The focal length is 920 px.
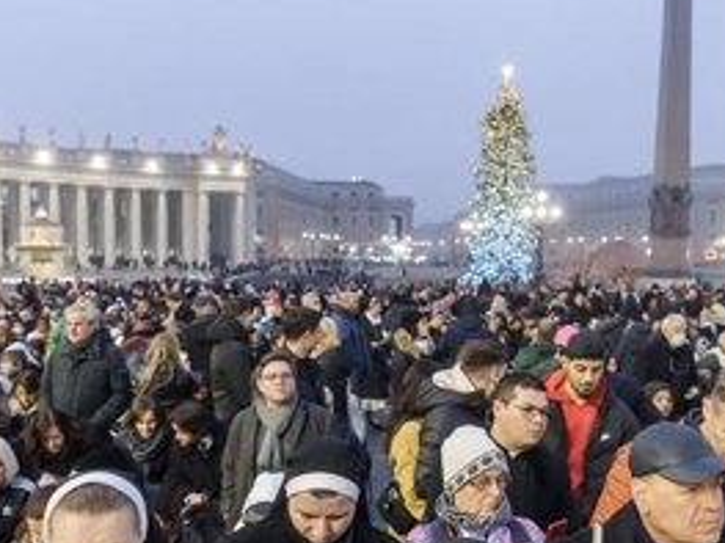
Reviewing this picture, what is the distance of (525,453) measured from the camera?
4.48 metres

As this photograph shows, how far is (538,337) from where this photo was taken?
33.1 ft

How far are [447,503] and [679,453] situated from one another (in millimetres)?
1320

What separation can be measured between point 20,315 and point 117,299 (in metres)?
6.96

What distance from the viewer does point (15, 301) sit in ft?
64.5

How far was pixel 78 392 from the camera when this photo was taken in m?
7.22

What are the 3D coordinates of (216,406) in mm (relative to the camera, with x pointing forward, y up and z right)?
(7311, -1077, -1140)

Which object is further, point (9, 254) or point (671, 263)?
point (9, 254)

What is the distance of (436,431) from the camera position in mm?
4549

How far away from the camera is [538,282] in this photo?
98.8 feet

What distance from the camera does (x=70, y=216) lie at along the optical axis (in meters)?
81.0

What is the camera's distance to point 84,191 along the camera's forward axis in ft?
255

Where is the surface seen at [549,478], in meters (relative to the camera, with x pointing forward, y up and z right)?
(4.58, -1.05, 0.95)

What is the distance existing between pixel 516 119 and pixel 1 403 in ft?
89.7

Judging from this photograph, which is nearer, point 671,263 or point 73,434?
point 73,434

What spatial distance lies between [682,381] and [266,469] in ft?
18.3

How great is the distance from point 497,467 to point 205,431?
3412mm

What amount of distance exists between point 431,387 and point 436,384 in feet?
0.26

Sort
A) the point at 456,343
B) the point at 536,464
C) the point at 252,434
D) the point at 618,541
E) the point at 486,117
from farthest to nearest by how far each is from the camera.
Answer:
the point at 486,117 → the point at 456,343 → the point at 252,434 → the point at 536,464 → the point at 618,541

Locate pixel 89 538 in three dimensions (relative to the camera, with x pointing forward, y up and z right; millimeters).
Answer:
(2214, -642, -648)

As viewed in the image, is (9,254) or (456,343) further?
(9,254)

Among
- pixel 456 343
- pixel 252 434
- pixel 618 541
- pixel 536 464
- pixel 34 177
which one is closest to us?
pixel 618 541

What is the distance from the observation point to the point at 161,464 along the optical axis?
6.31 m
